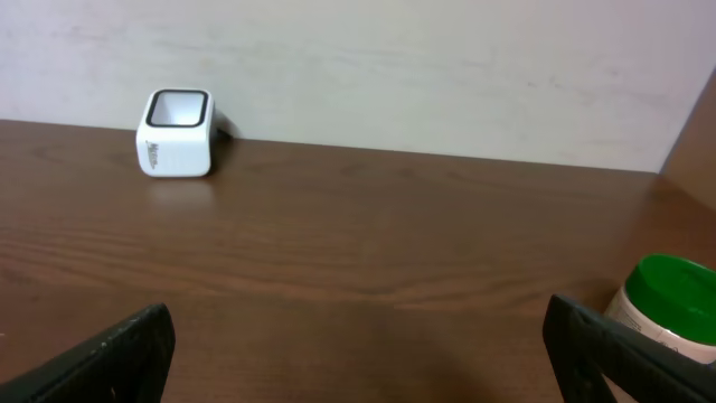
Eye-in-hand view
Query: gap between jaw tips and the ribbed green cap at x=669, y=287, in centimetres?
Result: approx. 27.3 centimetres
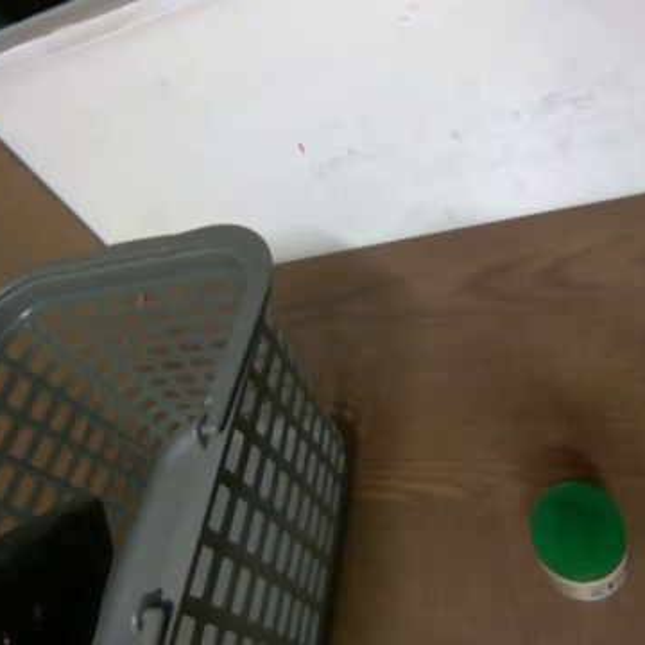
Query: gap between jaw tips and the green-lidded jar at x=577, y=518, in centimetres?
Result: approx. 36.5 centimetres
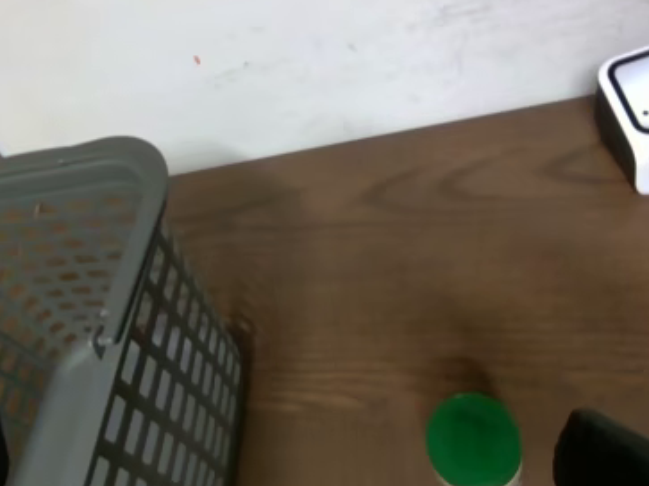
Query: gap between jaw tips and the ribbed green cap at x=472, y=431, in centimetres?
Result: approx. 36.5 centimetres
